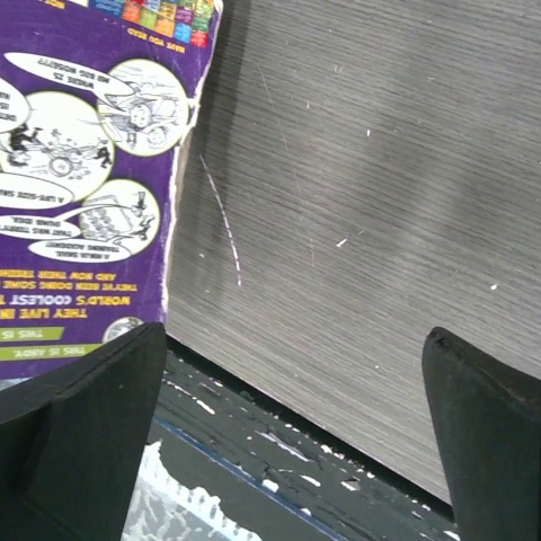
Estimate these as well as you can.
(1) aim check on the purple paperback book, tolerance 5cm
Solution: no
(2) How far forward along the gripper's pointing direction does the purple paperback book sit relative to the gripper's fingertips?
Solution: Approx. 10.1cm.
